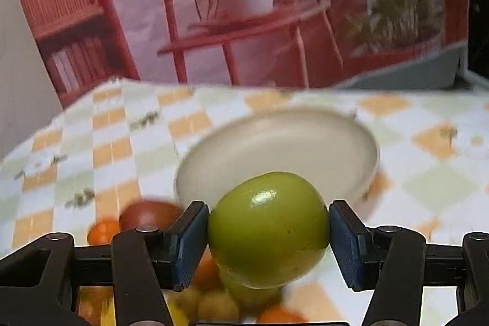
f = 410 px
How far back from the lens is the green fruit at <267, 228>? In cm, please. Round it.
=> Looks like 12 cm.
Does the green fruit at <267, 228> stretch wider than 6 cm? Yes or no?
=> no
